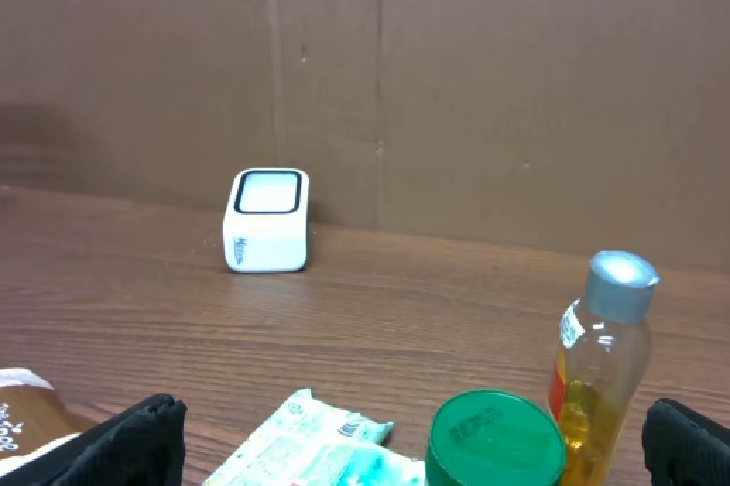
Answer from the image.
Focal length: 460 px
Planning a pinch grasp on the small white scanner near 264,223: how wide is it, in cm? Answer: My estimate is 8.9 cm.
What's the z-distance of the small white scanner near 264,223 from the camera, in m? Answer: Maybe 0.500 m.
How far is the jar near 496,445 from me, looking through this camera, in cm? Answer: It's about 20.9 cm away.
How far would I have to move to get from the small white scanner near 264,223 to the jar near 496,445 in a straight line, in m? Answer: Estimated: 0.377 m.
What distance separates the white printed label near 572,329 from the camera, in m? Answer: 0.229 m, roughly.
